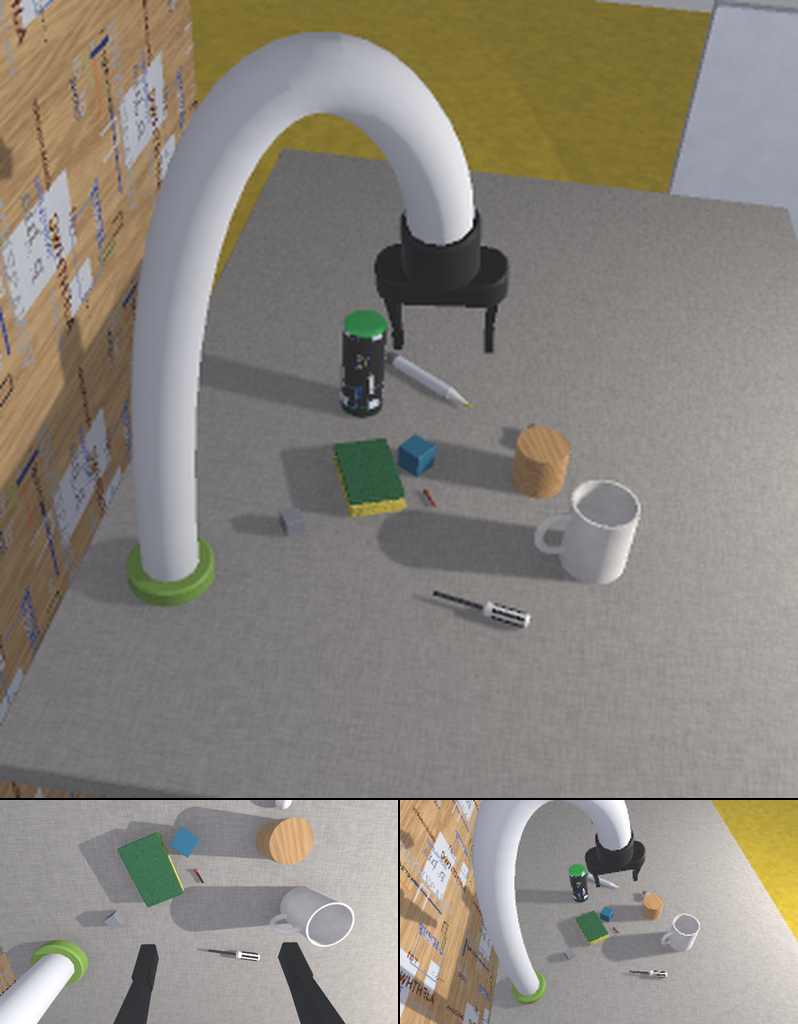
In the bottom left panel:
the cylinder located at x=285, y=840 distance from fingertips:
8 inches
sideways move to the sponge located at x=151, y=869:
left 3 inches
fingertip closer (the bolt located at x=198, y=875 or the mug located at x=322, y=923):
the bolt
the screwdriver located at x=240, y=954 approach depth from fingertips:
6 inches
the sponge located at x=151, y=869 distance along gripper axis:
7 inches
